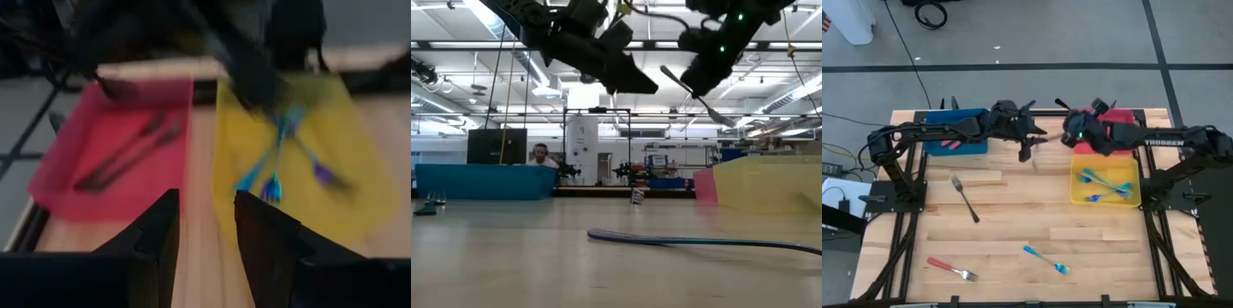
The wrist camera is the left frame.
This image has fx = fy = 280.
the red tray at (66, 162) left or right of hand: Left
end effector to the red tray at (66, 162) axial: 0.275 metres
